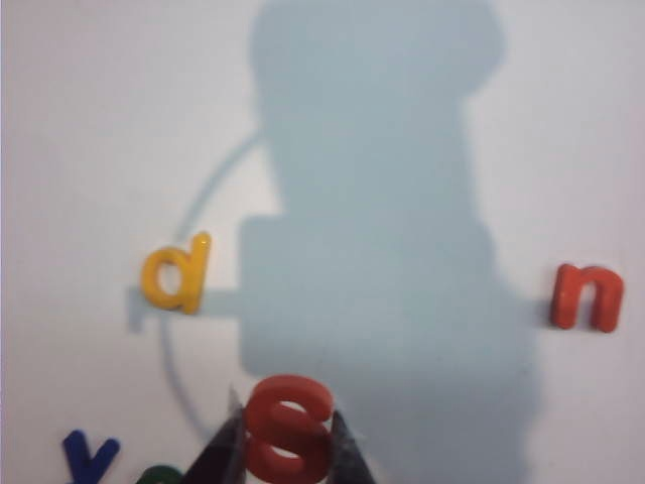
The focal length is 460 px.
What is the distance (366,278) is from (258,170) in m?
0.057

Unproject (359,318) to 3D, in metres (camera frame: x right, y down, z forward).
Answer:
(0.012, 0.030, 0.178)

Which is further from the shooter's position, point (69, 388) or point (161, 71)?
point (69, 388)

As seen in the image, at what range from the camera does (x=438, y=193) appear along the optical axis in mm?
165

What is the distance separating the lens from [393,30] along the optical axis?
15.4 cm

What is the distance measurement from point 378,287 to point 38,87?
0.474 ft

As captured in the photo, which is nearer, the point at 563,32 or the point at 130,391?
the point at 563,32

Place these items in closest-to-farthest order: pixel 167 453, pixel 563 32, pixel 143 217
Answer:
pixel 563 32 → pixel 143 217 → pixel 167 453

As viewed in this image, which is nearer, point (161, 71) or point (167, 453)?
point (161, 71)

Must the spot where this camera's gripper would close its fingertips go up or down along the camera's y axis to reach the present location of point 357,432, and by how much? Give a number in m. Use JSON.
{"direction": "down", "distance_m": 0.041}

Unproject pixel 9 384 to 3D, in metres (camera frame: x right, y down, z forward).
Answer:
(-0.135, 0.061, 0.195)

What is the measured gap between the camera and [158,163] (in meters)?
0.170

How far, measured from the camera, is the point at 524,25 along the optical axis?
0.151 meters

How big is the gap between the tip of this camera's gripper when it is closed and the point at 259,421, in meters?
0.006

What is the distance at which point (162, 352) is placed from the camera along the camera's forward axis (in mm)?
186

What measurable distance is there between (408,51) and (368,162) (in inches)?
1.54

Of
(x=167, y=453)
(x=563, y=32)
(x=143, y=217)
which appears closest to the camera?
(x=563, y=32)

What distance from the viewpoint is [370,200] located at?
0.550 ft

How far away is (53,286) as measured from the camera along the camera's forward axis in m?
0.184

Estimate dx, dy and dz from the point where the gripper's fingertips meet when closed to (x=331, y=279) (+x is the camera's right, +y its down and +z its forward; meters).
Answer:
(0.010, -0.022, 0.079)

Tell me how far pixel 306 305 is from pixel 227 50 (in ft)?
0.316

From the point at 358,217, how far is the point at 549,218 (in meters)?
0.068

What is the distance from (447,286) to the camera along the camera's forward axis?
0.566 feet

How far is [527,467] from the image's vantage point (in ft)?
0.608

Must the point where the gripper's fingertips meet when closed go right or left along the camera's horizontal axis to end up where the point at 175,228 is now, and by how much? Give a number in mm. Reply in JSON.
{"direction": "left", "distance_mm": 49}

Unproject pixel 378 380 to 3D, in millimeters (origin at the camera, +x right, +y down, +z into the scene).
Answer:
(20, 56, 182)
